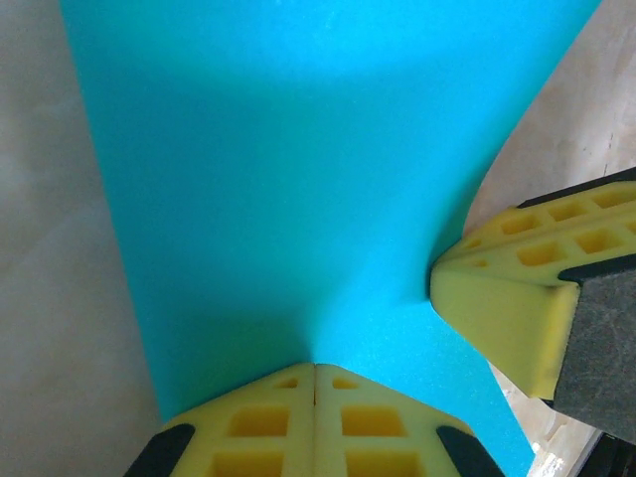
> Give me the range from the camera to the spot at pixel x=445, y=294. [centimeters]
11.0 centimeters
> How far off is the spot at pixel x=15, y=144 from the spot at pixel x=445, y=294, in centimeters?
10.1 centimeters
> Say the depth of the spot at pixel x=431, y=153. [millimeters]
104 millimeters
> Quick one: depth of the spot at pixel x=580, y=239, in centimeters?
9.4 centimeters
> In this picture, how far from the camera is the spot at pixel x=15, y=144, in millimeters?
52 millimeters
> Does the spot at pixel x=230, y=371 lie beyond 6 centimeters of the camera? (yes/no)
yes
